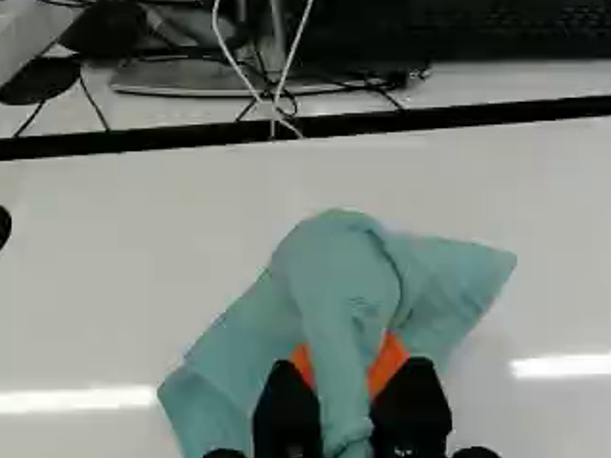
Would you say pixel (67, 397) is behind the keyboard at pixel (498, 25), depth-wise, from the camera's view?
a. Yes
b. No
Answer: b
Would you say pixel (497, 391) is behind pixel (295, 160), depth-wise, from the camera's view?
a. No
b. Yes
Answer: a
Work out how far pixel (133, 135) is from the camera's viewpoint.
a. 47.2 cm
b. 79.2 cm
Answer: a
